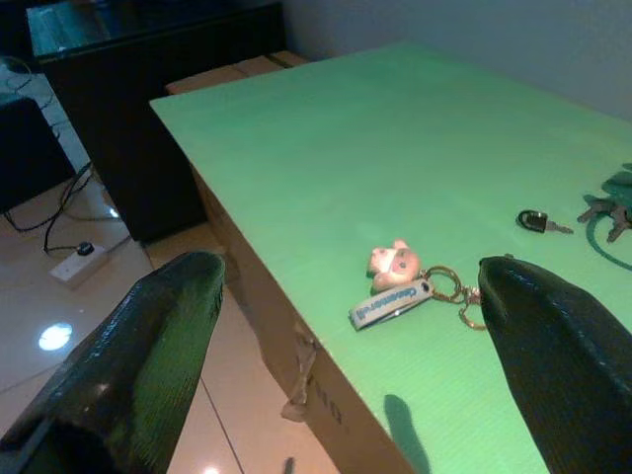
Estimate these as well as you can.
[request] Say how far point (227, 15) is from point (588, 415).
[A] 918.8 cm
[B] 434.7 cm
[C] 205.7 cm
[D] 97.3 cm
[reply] [D] 97.3 cm
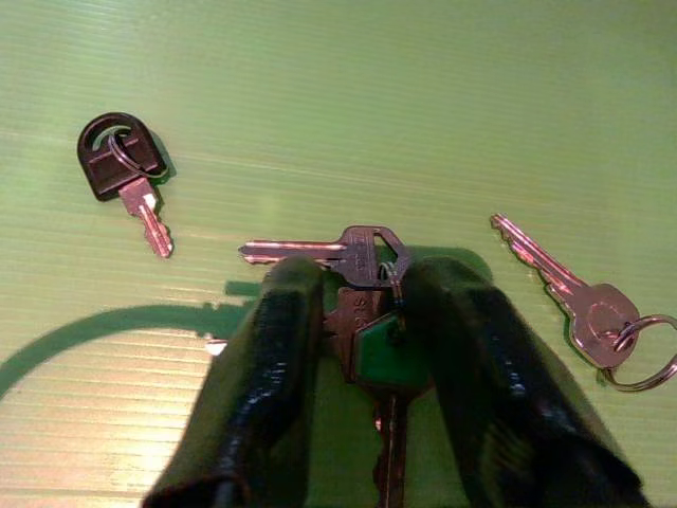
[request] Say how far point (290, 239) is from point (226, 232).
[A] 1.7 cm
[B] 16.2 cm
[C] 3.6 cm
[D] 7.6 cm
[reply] [A] 1.7 cm
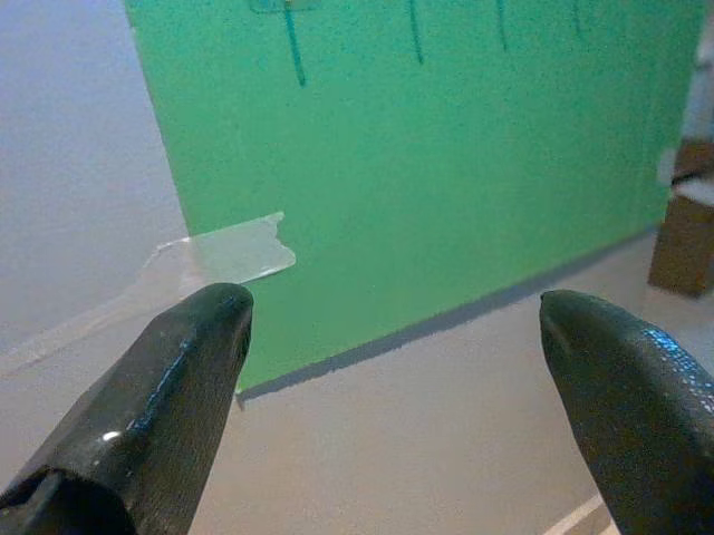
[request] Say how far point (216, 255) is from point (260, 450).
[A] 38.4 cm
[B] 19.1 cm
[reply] [B] 19.1 cm
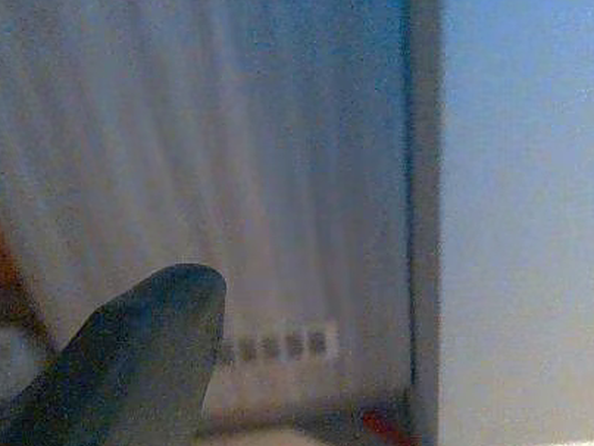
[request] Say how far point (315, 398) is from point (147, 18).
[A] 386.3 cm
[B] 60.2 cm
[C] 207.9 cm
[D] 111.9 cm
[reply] [B] 60.2 cm
